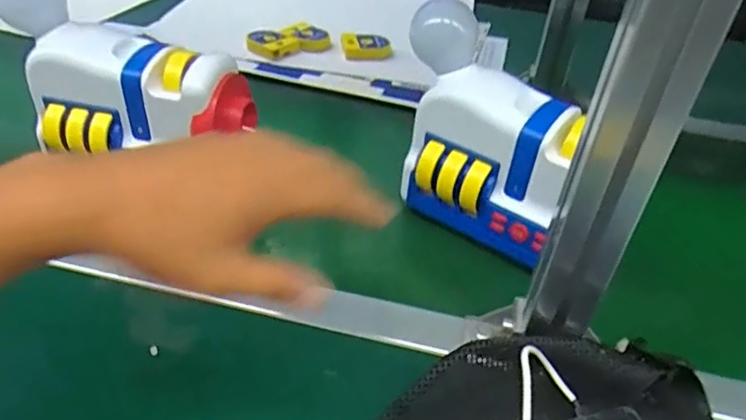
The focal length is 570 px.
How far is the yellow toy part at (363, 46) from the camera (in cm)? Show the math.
Opposite edges: (341, 46), (392, 46)
True size: about 7.8 cm
Size in the image = 392 - 341 = 51 px
Depth = focal length * true size / size in the image = 570 * 7.8 / 51 = 87.2 cm
